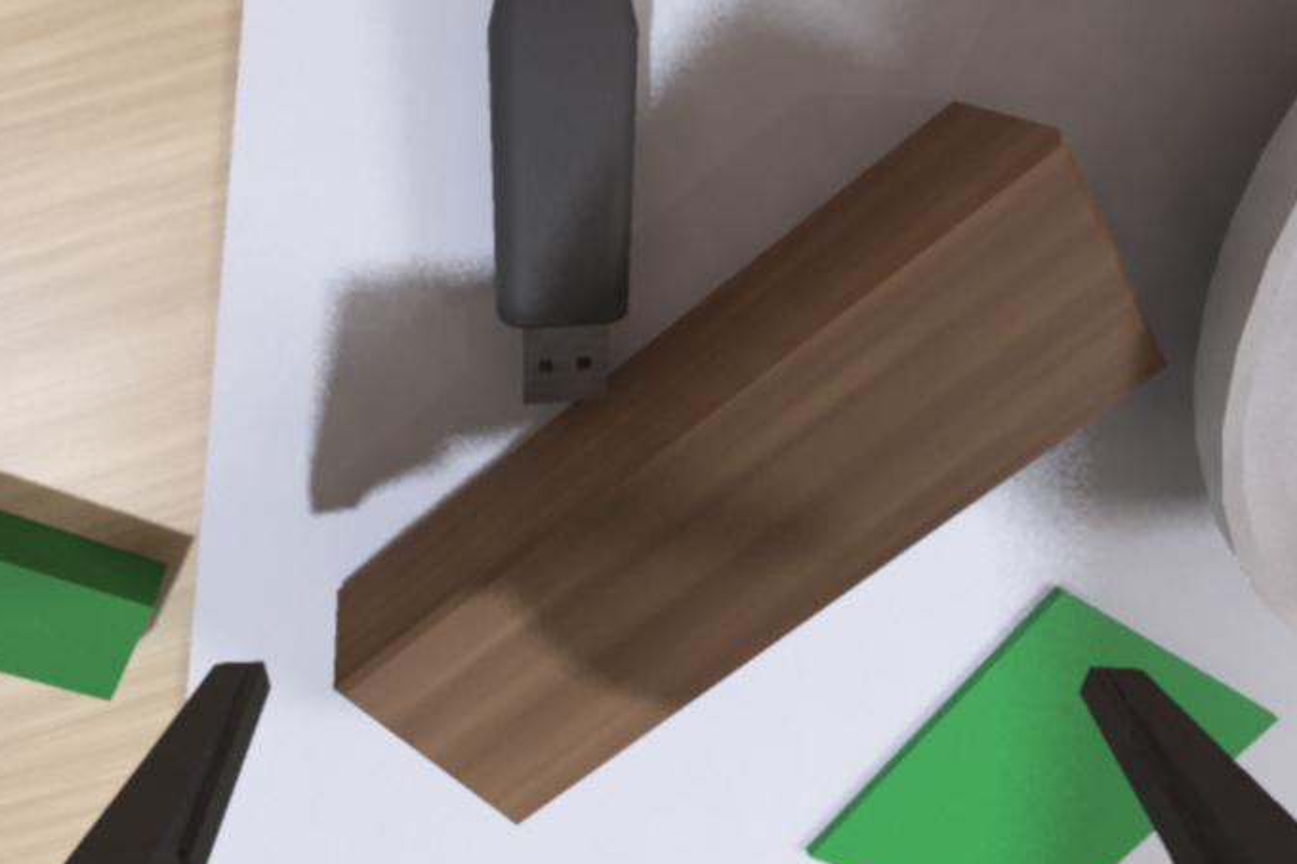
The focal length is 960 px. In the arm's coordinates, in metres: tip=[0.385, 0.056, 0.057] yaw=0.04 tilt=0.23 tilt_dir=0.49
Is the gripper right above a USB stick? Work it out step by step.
USB stick: at (561, 184)
Spot straight below the gripper: (645, 619)
Error right in the image ≈ -0.008 m
Error up in the image ≈ 0.056 m
Image right, in the arm's axes = (cos(yaw), sin(yaw)) = (cos(0.04), sin(0.04)) = (0.999, 0.040)
Image up, in the arm's axes = (-sin(yaw), cos(yaw)) = (-0.040, 0.999)
Move = error right × image right + error up × image up = -0.008 × (0.999, 0.040) + 0.056 × (-0.040, 0.999) = (-0.010, 0.056) m
Goal = tip + move = (0.385, 0.056) + (-0.010, 0.056) = (0.375, 0.112) m
Length of the move = √((-0.010)² + 0.056²) = 0.057 m
Lined up (within 0.02 m)? 0.057 ≥ 0.02, so no
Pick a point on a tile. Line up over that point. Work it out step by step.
Tile: at (1023, 773)
Spot straight below the gripper: (645, 619)
Error right in the image ≈ 0.087 m
Error up in the image ≈ -0.071 m
Image right, in the arm's axes = (cos(yaw), sin(yaw)) = (cos(0.04), sin(0.04)) = (0.999, 0.040)
Image up, in the arm's axes = (-sin(yaw), cos(yaw)) = (-0.040, 0.999)
Move = error right × image right + error up × image up = 0.087 × (0.999, 0.040) + (-0.071) × (-0.040, 0.999) = (0.090, -0.067) m
Goal = tip + move = (0.385, 0.056) + (0.090, -0.067) = (0.475, -0.011) m
Length of the move = √(0.090² + (-0.067)²) = 0.112 m
Lined up already (within 0.02 m)? 0.112 ≥ 0.02, so no
